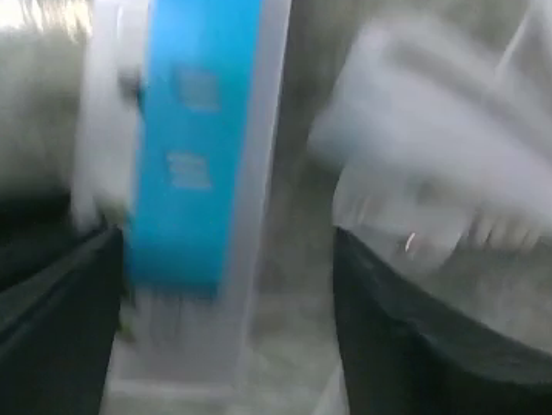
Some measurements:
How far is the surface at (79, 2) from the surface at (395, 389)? Just about 0.146 meters.
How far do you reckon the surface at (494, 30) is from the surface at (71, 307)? I get 0.143 meters.
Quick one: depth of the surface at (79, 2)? Roughly 0.176 meters.
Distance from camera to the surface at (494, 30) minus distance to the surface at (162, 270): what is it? My estimate is 0.045 meters.
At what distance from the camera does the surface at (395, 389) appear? 0.085 meters, roughly.
